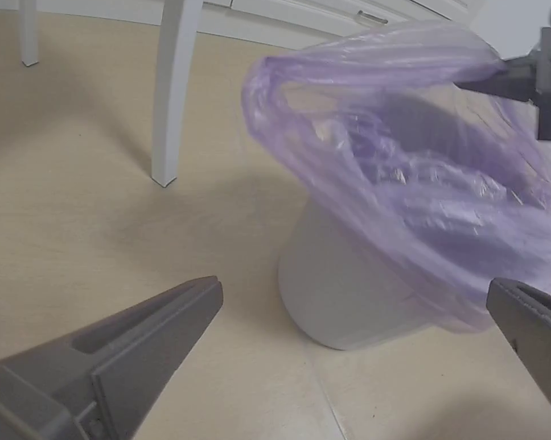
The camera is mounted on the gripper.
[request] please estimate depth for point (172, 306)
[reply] Estimated at 85 mm.
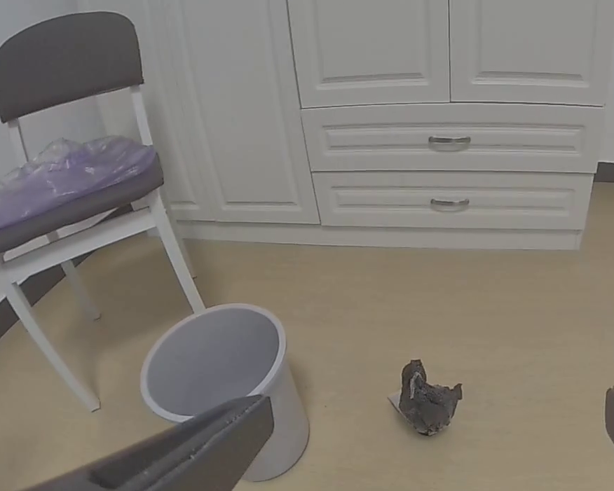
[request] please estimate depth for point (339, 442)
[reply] Estimated at 627 mm.
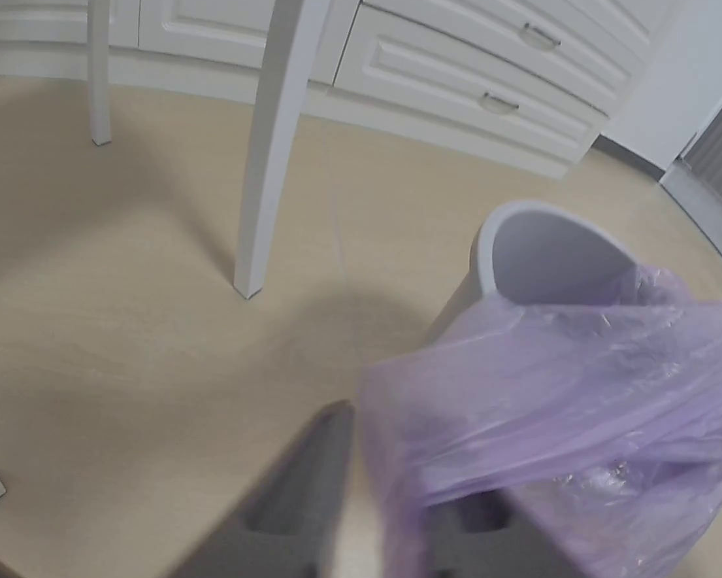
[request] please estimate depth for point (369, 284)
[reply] Estimated at 455 mm.
